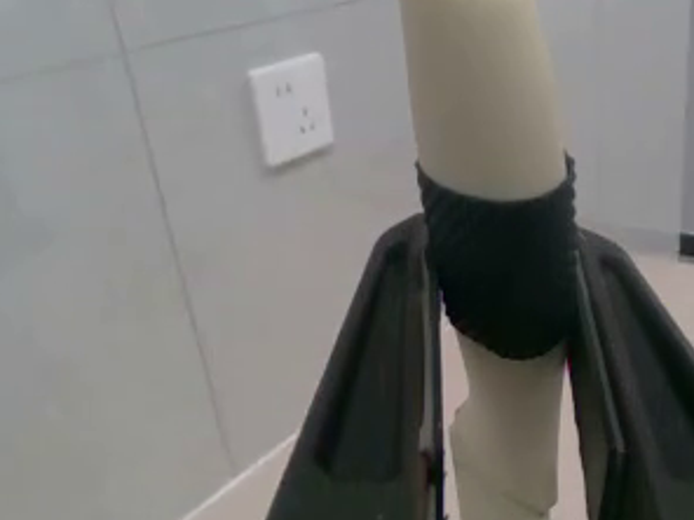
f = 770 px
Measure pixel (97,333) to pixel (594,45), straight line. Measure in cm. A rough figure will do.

84 cm

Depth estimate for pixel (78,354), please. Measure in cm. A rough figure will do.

60 cm

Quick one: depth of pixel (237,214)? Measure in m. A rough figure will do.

0.69 m

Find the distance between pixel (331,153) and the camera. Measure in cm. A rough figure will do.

77 cm

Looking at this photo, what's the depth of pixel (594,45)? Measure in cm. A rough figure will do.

112 cm

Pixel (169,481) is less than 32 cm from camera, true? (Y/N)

N

